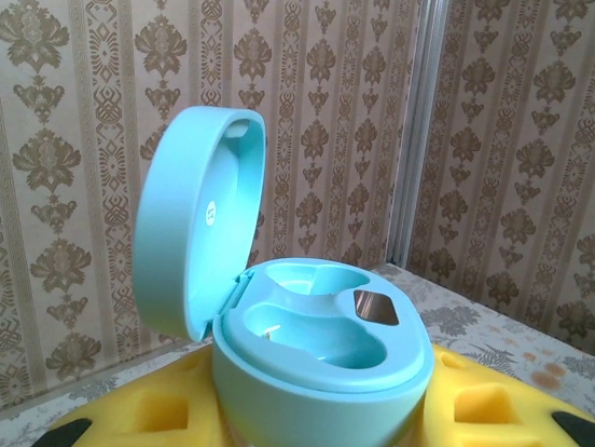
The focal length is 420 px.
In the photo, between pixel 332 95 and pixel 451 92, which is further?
pixel 451 92

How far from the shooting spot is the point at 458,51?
82.8 cm

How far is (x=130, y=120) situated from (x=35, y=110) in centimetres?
10.6

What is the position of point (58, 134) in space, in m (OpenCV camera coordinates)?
(-0.278, -0.104, 0.493)

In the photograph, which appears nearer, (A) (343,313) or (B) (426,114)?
(A) (343,313)

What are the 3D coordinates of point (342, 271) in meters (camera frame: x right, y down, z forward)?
(0.011, 0.012, 0.105)

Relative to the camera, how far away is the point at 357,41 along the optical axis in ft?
2.476

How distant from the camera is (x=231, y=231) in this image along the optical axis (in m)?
0.101

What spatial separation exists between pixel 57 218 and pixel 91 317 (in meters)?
0.151

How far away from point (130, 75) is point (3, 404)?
1.463 feet

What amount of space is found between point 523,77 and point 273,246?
0.555m

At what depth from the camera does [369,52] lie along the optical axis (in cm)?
78.1

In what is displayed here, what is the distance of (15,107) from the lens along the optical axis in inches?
18.08

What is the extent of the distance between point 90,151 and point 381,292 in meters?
0.520

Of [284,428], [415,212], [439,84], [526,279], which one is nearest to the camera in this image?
[284,428]

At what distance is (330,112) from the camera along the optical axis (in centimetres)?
76.4

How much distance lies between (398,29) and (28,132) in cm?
67.0

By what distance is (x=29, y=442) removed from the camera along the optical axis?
1.581ft

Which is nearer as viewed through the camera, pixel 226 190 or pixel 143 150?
pixel 226 190

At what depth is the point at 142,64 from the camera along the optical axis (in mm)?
529

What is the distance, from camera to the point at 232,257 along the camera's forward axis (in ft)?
0.327

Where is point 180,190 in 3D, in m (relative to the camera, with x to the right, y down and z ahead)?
(-0.017, -0.005, 0.061)

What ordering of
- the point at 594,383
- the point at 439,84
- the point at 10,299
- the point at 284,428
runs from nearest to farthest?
the point at 284,428
the point at 10,299
the point at 594,383
the point at 439,84
